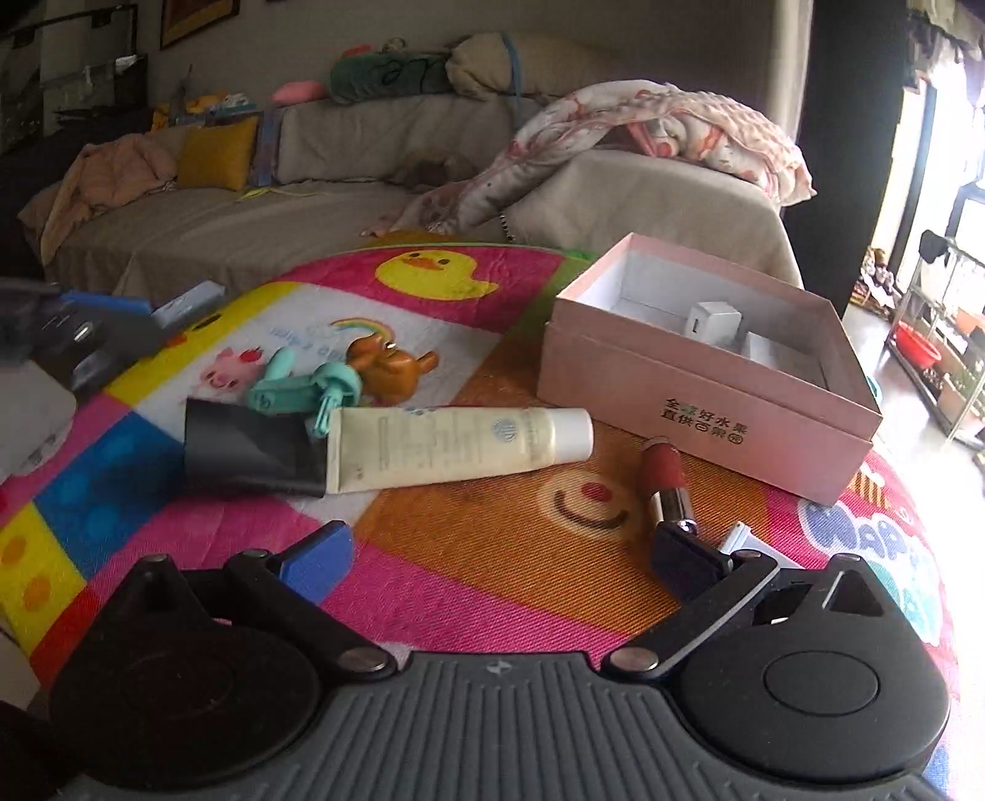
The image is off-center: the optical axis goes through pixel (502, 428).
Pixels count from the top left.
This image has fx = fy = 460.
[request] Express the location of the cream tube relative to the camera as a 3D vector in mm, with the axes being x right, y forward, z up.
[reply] [-58, 217, -15]
